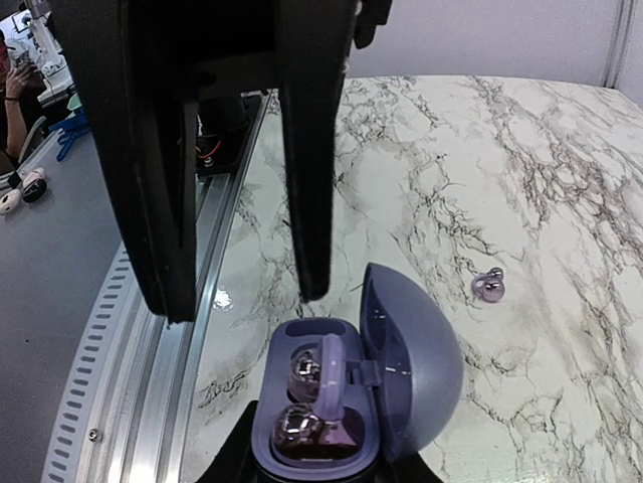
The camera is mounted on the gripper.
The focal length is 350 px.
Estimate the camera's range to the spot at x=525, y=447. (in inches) 6.3 in
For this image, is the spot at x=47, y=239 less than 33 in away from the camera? Yep
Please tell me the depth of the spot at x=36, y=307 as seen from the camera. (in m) 0.287 m
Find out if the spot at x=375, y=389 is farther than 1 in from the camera Yep
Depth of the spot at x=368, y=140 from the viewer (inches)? 15.7 in
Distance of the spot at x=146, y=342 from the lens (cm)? 24.8 cm
